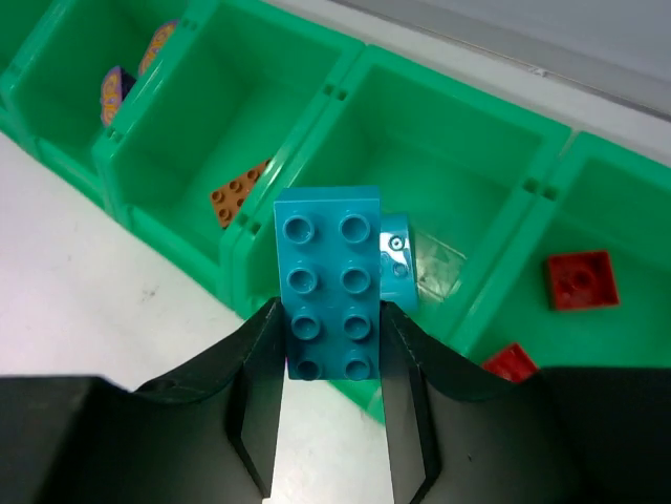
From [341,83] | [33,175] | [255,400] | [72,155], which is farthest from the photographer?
[33,175]

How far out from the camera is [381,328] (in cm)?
12.6

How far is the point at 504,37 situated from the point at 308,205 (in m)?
0.267

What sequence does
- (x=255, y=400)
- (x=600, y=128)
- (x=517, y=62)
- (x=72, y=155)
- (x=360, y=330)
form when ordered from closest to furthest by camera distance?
1. (x=255, y=400)
2. (x=360, y=330)
3. (x=600, y=128)
4. (x=517, y=62)
5. (x=72, y=155)

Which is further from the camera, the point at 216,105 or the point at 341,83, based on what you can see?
the point at 216,105

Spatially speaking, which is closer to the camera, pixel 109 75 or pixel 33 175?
pixel 109 75

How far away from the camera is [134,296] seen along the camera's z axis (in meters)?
0.332

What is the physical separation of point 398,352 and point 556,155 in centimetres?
15.3

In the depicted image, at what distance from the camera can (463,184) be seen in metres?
0.277

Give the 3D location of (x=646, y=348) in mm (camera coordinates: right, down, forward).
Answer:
(178, 55, 231)

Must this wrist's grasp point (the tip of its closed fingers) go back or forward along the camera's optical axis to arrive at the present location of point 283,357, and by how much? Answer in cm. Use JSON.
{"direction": "back", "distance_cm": 2.0}

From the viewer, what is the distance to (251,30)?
0.278 metres

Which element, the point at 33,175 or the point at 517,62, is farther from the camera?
the point at 33,175

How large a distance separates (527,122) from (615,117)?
112 millimetres

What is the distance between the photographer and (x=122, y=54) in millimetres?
354

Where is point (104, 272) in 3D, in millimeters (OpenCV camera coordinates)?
(-192, 19, 345)

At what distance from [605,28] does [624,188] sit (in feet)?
0.423

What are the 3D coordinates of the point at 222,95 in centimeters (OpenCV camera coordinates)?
(-8.3, -11.7, 31.1)

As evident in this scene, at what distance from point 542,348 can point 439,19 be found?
0.251 m

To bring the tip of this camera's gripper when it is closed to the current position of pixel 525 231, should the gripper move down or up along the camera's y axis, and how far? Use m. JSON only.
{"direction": "up", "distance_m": 0.030}

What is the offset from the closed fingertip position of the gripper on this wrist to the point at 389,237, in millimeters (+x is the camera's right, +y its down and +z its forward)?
(34, -28, 94)

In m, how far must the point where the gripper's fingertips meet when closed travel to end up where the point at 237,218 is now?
0.106

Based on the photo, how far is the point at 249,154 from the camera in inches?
12.91

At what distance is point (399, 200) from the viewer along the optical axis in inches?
11.29

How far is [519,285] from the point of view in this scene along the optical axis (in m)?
0.255

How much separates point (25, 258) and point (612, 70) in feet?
1.624

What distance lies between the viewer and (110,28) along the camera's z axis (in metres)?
0.336
